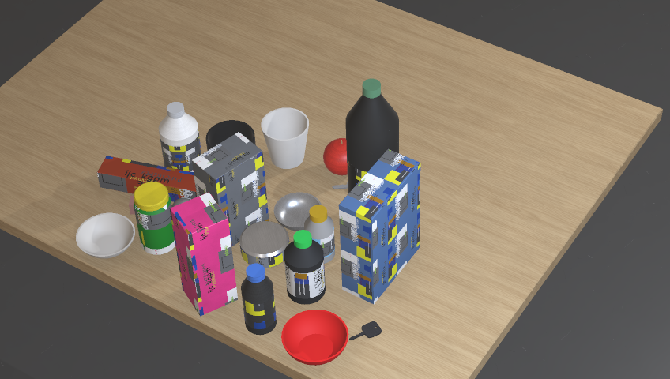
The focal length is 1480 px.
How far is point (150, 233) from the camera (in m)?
2.514
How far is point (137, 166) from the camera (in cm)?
265.7
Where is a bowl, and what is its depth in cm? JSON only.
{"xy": [105, 235], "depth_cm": 259.1}
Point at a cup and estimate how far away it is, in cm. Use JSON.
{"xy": [285, 136], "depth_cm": 272.3}
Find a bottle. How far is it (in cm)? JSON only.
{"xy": [321, 230], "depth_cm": 248.0}
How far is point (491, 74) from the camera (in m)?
2.861
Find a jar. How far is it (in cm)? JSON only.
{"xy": [154, 218], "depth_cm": 248.7}
